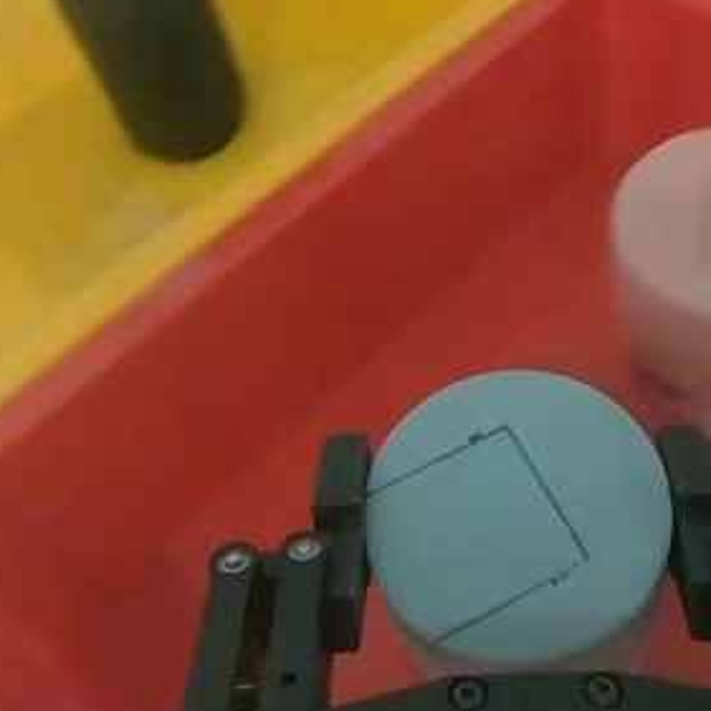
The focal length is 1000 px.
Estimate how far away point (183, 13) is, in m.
0.336
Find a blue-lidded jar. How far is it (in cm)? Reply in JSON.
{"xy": [512, 512], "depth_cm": 15.0}
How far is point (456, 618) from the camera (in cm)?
14.3
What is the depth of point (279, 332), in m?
0.265
